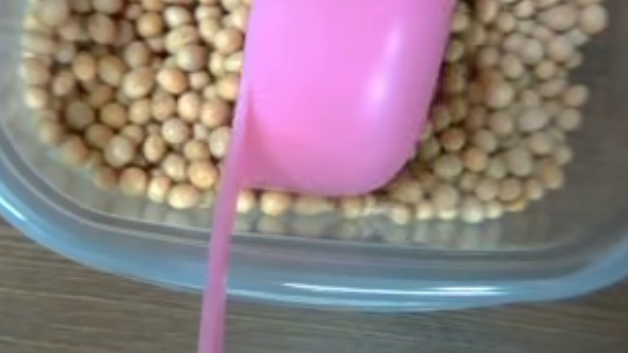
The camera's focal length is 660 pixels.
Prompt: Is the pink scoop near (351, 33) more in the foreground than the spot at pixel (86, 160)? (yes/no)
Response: yes

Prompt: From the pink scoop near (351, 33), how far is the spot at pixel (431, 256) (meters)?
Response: about 0.053 meters

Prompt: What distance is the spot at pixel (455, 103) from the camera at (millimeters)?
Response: about 174 millimeters

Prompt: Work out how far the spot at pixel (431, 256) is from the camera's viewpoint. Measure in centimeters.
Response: about 14.6 centimeters

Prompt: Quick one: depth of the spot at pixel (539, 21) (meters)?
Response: about 0.175 meters

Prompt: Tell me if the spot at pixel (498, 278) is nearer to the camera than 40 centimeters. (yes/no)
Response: yes

